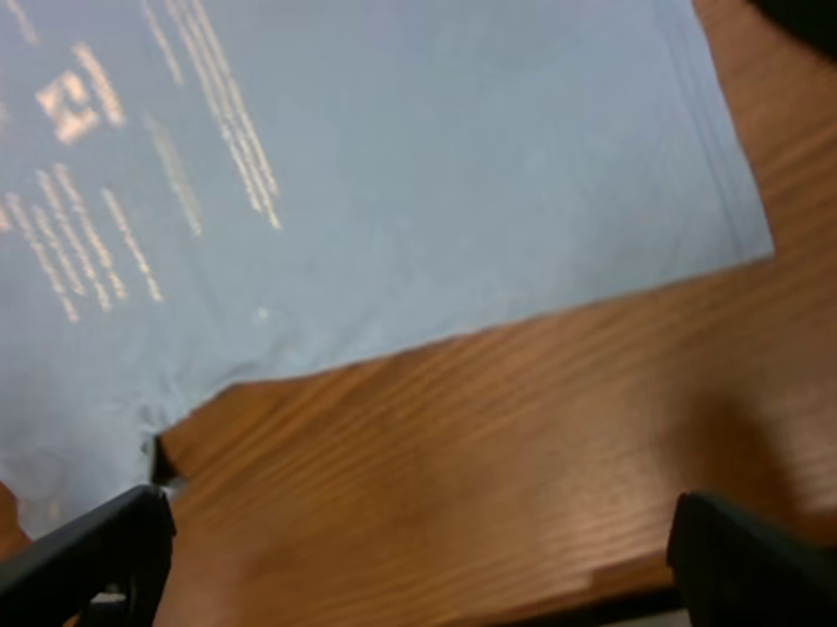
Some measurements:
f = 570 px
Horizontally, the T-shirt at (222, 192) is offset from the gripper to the left.
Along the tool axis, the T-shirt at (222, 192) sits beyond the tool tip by 0.302 m.
